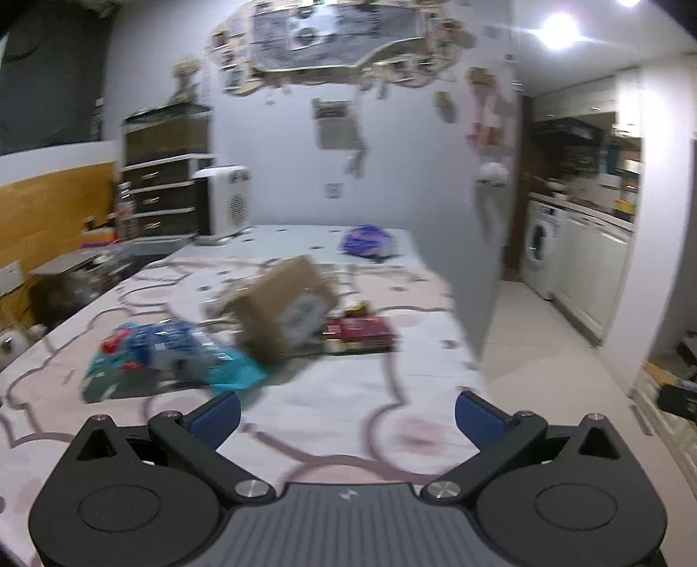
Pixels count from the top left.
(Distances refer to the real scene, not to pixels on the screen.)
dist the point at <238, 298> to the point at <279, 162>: 37.0 in.
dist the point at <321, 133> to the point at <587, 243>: 79.4 in.
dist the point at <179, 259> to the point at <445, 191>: 35.8 in.
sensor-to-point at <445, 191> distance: 42.7 in.
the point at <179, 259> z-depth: 28.6 in.
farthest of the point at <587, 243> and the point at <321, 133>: The point at <587, 243>.
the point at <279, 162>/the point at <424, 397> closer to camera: The point at <424, 397>.
